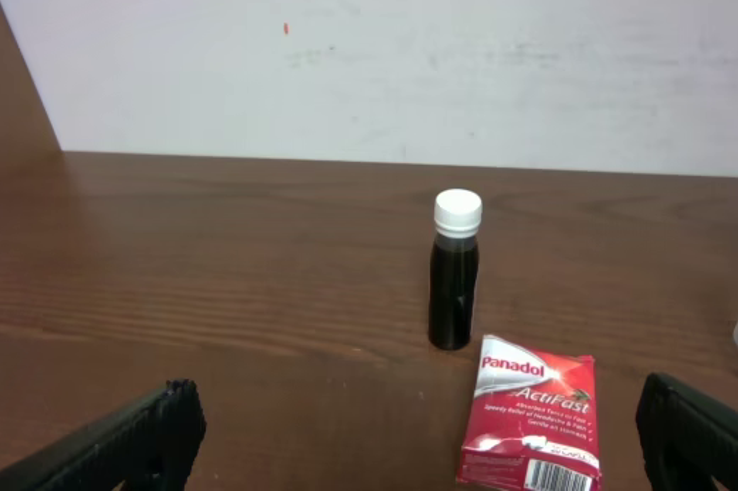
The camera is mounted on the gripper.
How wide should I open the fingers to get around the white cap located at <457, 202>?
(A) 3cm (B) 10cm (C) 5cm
A

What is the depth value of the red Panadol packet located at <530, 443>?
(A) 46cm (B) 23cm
B

